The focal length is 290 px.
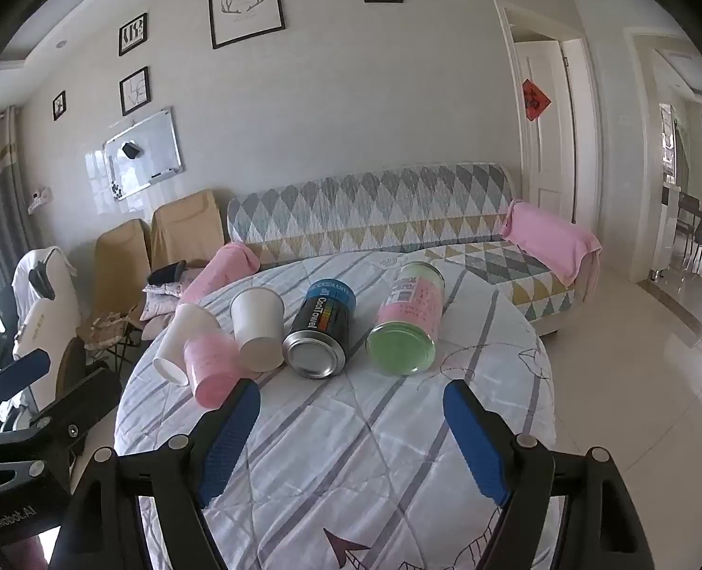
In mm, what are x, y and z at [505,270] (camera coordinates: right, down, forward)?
(662, -72, 1116)

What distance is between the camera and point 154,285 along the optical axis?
1.22 m

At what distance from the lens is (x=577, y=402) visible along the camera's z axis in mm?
850

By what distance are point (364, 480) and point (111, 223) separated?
2.13 metres

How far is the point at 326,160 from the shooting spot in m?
1.46

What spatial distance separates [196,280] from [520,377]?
3.634ft

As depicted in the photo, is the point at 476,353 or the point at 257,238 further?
the point at 257,238

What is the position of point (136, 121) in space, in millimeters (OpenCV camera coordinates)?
(-1287, -1030, 1188)

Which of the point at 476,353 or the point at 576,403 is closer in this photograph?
the point at 476,353

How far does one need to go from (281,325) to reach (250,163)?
139.5cm

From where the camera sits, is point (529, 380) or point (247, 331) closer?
point (529, 380)

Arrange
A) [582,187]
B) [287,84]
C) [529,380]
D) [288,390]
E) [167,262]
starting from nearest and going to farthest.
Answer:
[529,380], [288,390], [287,84], [167,262], [582,187]

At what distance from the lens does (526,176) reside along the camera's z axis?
1.57m

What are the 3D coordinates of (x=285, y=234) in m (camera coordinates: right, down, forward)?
(-0.320, -0.251, 1.393)

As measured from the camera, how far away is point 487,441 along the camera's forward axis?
0.07m

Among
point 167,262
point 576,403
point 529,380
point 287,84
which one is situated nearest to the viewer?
point 529,380

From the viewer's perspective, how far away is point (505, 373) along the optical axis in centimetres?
24.3

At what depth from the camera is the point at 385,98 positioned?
1339 millimetres

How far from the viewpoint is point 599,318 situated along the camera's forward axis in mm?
1249

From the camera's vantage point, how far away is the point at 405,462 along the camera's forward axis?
184 mm

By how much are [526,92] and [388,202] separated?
1917 mm

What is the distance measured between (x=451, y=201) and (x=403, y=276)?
125.4cm

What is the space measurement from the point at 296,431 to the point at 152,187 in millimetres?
1800
